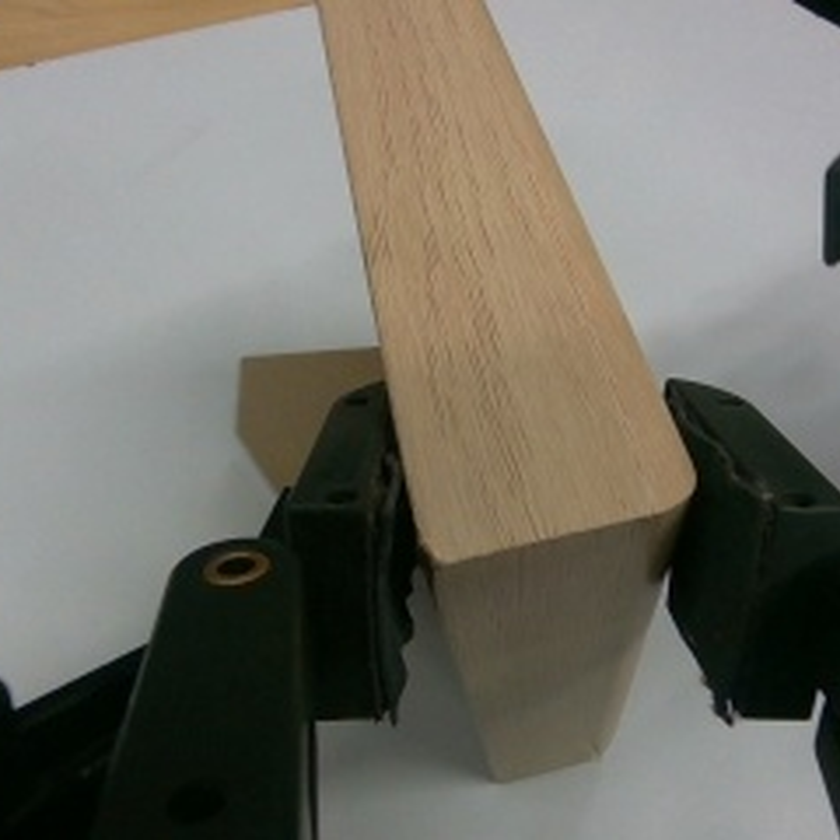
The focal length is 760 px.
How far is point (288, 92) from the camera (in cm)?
31.7
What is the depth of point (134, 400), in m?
0.215
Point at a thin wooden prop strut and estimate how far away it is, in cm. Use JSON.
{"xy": [544, 460], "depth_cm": 7.1}
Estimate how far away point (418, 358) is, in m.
0.077
